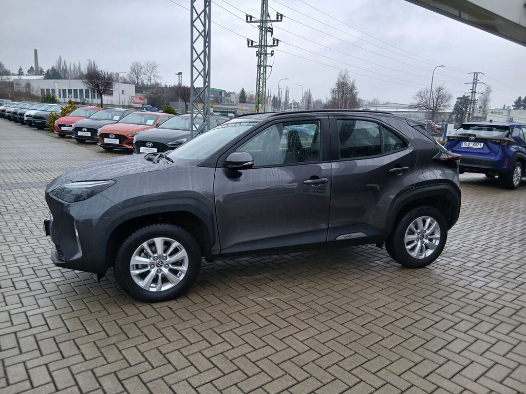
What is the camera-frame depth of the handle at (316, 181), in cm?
341.7
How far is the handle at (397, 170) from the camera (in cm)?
374.3
